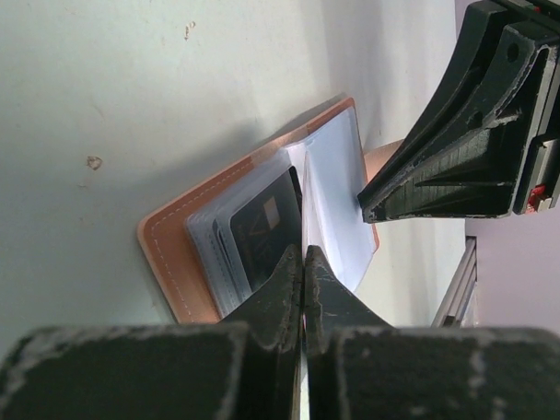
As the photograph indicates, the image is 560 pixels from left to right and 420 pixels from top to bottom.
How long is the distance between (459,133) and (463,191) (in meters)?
0.04

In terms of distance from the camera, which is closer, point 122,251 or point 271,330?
point 271,330

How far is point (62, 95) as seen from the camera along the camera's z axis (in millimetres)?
104

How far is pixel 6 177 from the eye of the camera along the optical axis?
9.5 cm

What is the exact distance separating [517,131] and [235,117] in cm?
13.3

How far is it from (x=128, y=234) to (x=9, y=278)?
0.03 metres

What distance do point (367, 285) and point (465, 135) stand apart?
0.417ft

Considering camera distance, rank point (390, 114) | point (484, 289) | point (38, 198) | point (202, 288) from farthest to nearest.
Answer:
point (484, 289) > point (390, 114) > point (202, 288) > point (38, 198)

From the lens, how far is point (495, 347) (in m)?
0.03

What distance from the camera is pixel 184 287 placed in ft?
0.44

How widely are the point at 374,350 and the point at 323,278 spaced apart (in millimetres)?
75

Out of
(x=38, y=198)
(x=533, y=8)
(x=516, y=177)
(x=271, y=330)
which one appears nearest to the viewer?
(x=271, y=330)

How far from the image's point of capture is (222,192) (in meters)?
0.15

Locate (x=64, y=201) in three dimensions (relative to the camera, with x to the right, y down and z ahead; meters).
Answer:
(-0.055, -0.002, 0.105)

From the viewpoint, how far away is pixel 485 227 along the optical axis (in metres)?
0.63

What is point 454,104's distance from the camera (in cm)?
19.8

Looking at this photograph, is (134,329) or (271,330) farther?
(271,330)

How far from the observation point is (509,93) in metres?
0.16

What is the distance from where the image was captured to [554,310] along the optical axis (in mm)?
606

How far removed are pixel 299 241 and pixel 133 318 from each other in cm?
7.1

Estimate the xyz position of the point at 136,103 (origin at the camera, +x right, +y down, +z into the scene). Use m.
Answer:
(-0.043, -0.032, 0.122)

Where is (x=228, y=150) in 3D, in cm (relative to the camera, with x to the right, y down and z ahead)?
(-1.9, -2.3, 15.5)

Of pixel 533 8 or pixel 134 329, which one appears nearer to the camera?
pixel 134 329
